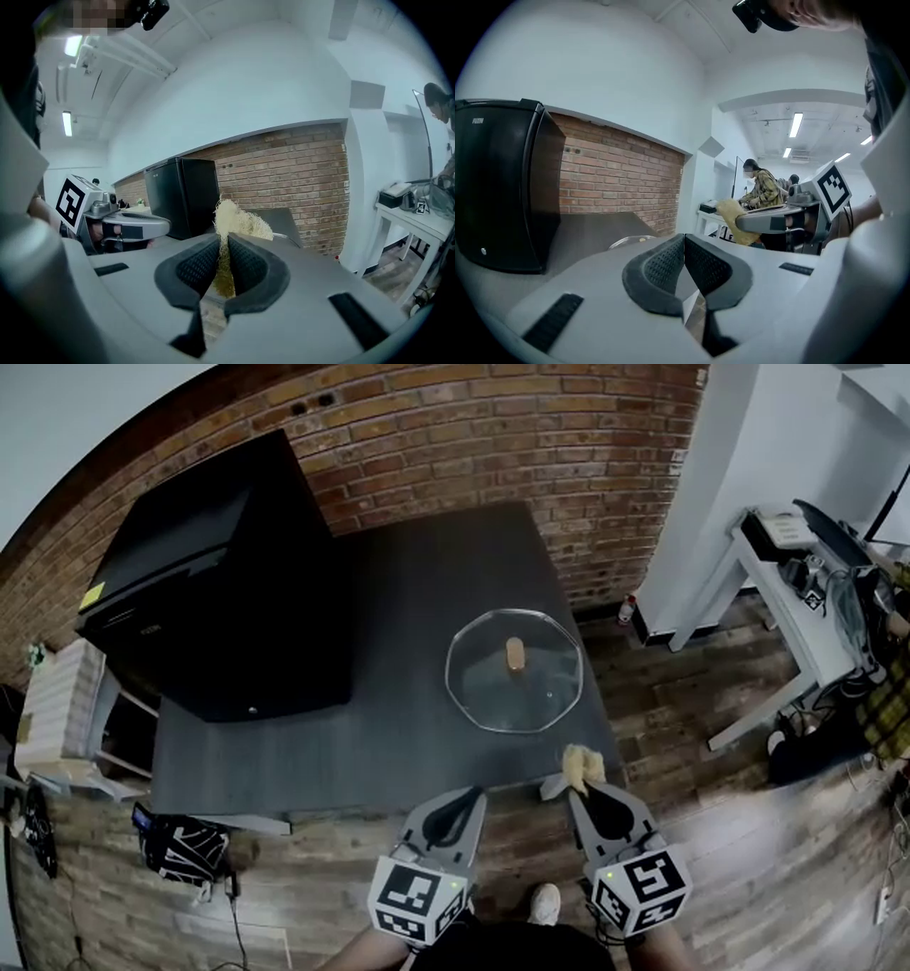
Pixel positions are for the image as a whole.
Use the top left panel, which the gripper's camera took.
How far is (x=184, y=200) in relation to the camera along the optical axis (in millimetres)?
540

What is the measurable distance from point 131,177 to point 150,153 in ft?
4.09

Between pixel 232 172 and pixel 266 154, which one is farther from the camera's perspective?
pixel 232 172

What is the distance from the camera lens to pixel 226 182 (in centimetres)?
106.4

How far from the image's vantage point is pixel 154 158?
4.252ft

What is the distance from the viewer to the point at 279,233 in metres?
0.52

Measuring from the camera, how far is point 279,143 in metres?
0.84

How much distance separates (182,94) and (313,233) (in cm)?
203.4

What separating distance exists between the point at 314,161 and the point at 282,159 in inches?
10.57

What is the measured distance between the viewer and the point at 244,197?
100.3cm

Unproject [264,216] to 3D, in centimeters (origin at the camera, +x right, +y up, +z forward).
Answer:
(29.0, -28.3, 77.7)

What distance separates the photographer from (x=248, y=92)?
75.9cm

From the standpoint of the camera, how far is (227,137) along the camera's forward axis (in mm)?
873

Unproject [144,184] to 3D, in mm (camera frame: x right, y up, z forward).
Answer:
(-1541, -86, 1696)

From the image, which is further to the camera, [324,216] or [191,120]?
[191,120]

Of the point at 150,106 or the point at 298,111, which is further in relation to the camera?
the point at 150,106

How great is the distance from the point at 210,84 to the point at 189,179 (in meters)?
1.03

